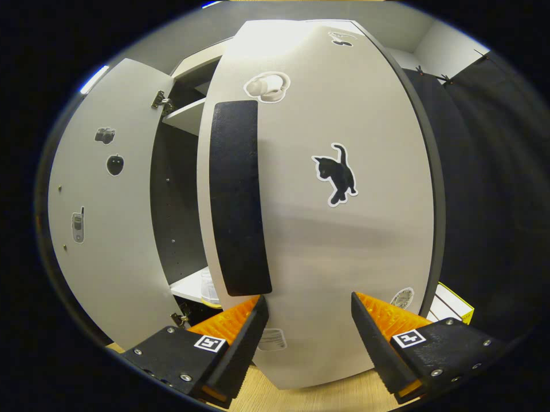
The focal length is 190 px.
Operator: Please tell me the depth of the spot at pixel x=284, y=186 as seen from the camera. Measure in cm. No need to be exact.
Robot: Roughly 14 cm from the viewpoint.
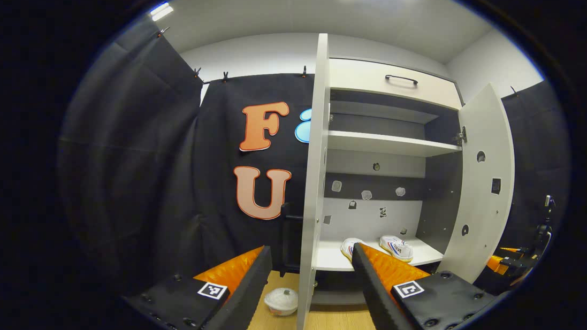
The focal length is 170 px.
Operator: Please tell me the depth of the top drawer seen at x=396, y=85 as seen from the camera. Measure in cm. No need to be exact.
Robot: Roughly 44 cm from the viewpoint.
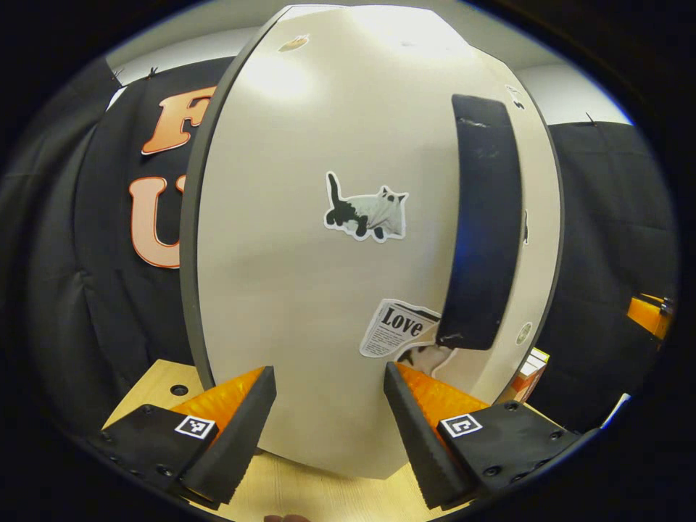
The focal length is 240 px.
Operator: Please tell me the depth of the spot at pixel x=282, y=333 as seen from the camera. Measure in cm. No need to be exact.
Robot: Roughly 19 cm from the viewpoint.
